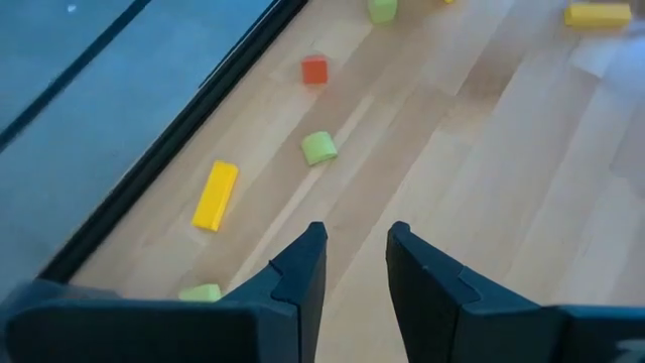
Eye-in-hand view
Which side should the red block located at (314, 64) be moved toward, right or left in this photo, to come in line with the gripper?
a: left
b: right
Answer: b: right
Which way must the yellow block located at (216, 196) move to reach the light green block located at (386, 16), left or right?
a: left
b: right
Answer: b: right
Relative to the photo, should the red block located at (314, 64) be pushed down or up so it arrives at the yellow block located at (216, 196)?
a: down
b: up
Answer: a: down
